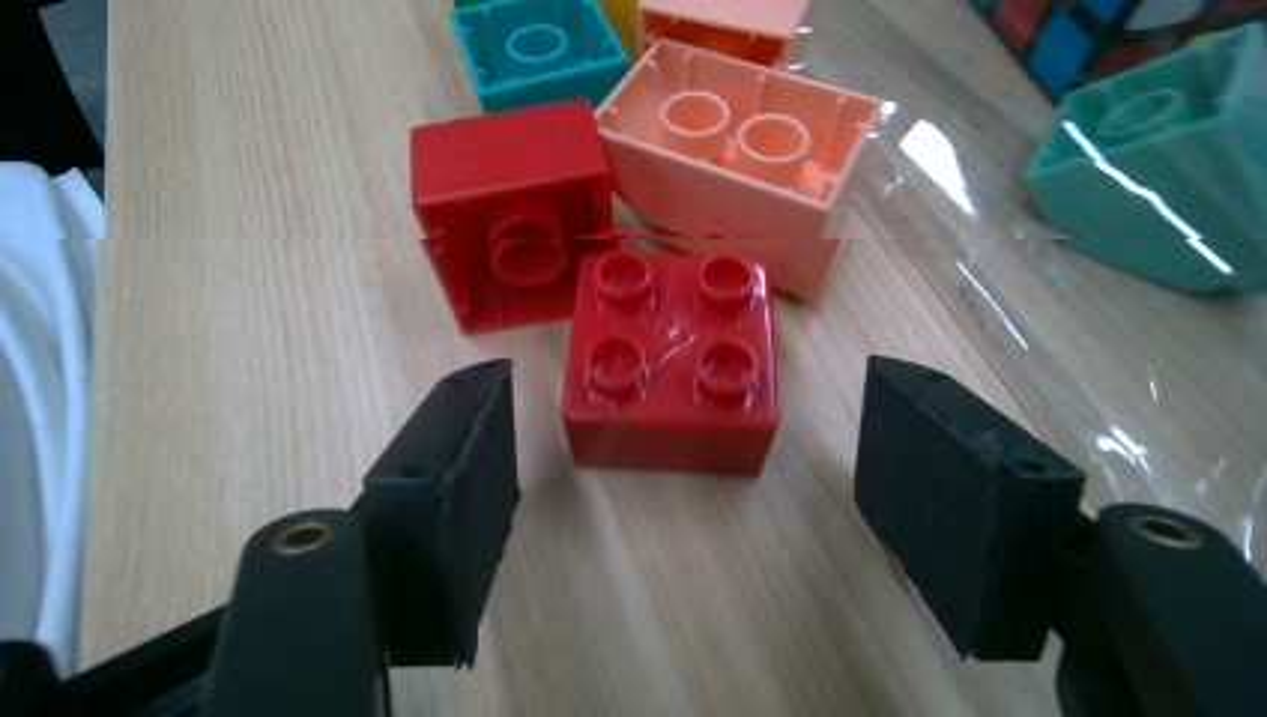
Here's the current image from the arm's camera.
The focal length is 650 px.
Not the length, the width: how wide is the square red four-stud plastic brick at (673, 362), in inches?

1.2

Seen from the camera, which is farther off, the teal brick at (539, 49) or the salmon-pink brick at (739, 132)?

teal brick

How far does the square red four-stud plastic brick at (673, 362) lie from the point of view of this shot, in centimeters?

9.7

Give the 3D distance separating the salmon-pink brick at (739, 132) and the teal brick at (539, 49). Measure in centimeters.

5.2

